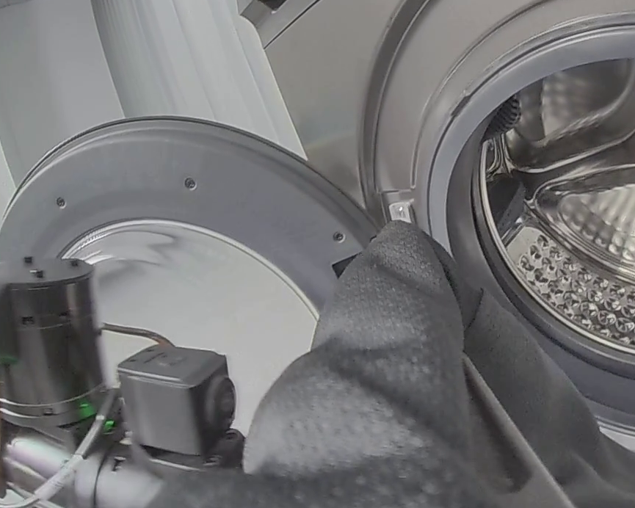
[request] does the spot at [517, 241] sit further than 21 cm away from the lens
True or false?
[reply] True.
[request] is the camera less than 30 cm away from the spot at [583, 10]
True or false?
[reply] True.
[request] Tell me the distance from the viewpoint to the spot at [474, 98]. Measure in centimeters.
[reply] Approximately 20.7 cm.
